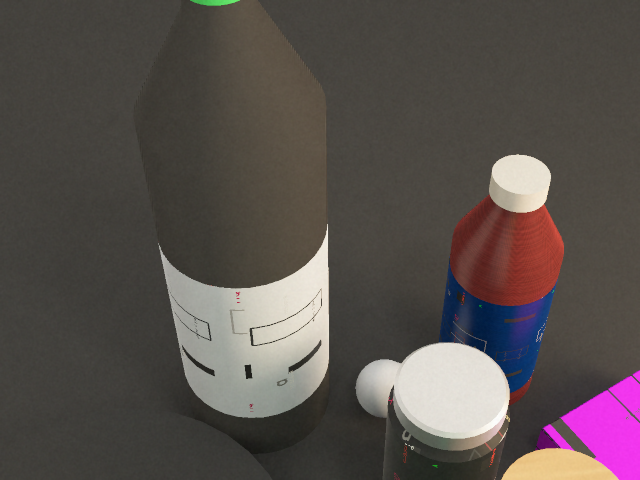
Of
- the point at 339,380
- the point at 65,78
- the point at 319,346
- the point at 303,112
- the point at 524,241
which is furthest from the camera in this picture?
the point at 65,78

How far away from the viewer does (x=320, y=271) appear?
1.605 feet

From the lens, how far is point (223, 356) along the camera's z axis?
19.78 inches

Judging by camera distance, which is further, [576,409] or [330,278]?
[330,278]

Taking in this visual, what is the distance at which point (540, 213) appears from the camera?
49.6cm

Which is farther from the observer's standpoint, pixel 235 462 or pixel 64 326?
pixel 64 326

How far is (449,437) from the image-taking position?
44.9 centimetres

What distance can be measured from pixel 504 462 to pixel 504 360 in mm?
64

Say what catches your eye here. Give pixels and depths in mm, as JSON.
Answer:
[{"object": "jar", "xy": [446, 415], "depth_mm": 456}]

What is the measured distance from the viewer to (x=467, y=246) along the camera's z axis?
512 mm

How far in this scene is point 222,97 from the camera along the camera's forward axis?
1.287 ft

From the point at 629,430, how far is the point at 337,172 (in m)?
0.303

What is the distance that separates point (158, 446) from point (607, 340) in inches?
11.78

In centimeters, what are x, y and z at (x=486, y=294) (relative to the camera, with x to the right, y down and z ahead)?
(9.1, 3.0, 51.5)

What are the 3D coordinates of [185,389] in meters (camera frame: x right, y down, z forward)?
(-0.086, 0.096, 0.605)

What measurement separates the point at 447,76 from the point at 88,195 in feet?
1.061

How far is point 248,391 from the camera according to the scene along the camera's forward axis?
52.3cm

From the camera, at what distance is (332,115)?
0.790 meters
